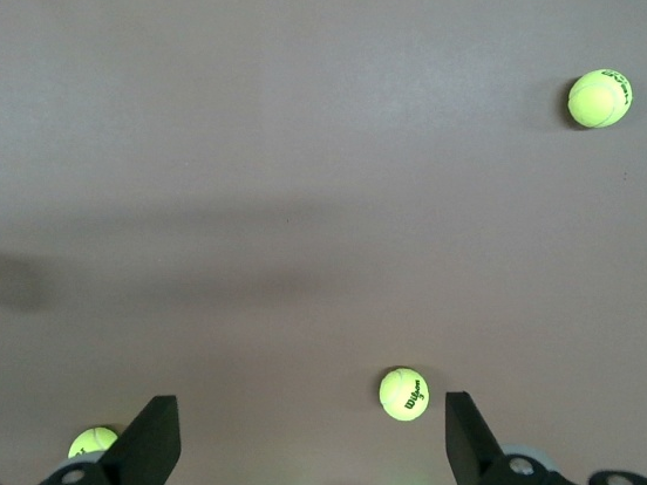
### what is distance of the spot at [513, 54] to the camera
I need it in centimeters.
54.9 cm

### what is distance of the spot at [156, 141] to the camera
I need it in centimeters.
60.6 cm

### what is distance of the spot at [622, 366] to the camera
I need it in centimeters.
63.3 cm

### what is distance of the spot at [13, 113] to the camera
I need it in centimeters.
61.1 cm

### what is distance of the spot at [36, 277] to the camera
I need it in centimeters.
66.3 cm

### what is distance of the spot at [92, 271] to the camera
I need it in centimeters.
65.5 cm

